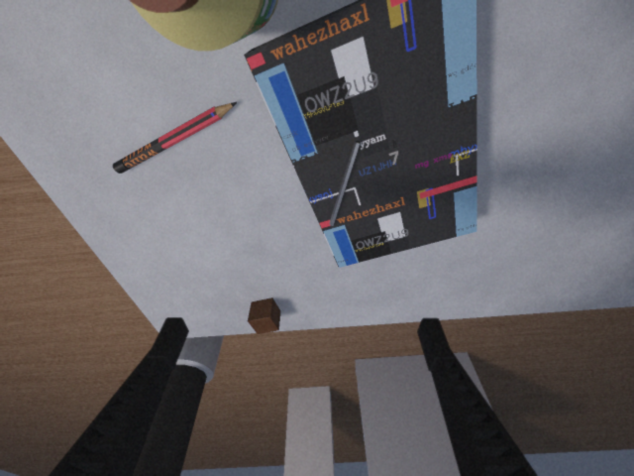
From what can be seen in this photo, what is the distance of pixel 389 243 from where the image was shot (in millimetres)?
283

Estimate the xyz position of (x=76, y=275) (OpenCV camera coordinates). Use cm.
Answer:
(-119.6, 18.5, 142.0)

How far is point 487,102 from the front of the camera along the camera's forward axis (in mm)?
229

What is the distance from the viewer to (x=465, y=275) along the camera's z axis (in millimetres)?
358

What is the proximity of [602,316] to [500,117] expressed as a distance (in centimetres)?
223.4

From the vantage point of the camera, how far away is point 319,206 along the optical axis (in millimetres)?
254

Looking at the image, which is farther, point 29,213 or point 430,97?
point 29,213

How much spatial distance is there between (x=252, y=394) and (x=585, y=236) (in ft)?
8.275

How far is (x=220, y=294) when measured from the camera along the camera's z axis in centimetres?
37.4

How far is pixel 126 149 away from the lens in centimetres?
24.9

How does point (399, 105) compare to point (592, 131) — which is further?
point (592, 131)

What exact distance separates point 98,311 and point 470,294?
6.305 ft

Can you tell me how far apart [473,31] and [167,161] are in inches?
9.86

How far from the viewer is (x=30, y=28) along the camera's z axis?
7.66 inches

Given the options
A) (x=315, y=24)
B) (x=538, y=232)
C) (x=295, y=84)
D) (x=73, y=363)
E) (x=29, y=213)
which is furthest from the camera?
(x=73, y=363)

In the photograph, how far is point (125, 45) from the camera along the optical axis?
20.1cm

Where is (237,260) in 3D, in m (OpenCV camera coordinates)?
(-0.094, 0.026, 0.336)

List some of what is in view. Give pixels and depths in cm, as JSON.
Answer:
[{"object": "book", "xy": [387, 106], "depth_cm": 20.2}, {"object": "cube", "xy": [264, 315], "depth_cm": 35.9}, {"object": "pencil", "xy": [172, 137], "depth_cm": 23.3}]
